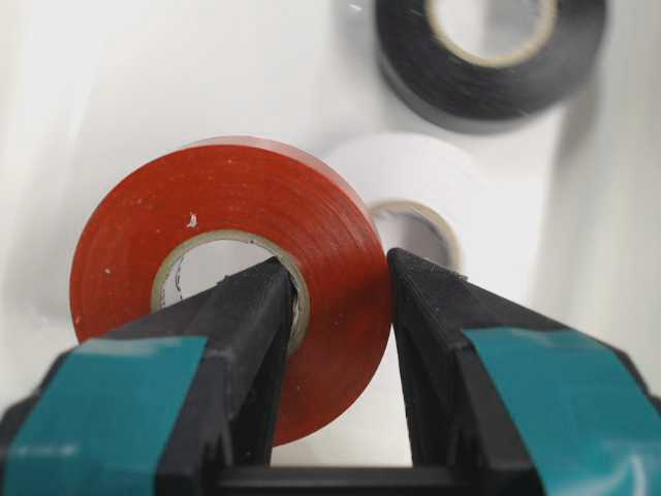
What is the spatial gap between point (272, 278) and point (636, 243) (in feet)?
0.43

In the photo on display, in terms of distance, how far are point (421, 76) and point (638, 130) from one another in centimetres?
7.0

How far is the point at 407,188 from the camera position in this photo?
0.639 ft

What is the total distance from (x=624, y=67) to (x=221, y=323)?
169 millimetres

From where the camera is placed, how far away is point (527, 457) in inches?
2.64

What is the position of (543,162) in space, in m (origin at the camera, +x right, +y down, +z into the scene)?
(0.071, -0.026, 0.210)

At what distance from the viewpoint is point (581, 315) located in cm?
20.4

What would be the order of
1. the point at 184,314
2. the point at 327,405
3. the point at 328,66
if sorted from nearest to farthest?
the point at 184,314 < the point at 327,405 < the point at 328,66

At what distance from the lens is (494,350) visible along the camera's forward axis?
3.24 inches

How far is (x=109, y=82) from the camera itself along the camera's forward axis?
0.727 feet

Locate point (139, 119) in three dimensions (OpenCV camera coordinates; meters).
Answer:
(-0.060, -0.041, 0.220)

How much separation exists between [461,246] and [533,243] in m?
0.03

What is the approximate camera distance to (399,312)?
0.13 meters

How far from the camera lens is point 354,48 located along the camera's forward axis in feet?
0.70

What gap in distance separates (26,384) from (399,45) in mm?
161

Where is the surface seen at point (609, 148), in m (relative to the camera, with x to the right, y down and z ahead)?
(0.091, -0.030, 0.206)

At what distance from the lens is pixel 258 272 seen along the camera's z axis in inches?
5.06

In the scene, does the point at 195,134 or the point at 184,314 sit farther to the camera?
the point at 195,134

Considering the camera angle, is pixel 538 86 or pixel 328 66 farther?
pixel 328 66

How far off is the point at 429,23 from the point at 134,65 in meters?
0.10

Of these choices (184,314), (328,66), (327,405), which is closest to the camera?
(184,314)

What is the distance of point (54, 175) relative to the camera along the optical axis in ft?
0.72

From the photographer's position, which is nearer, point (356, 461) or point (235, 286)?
point (235, 286)
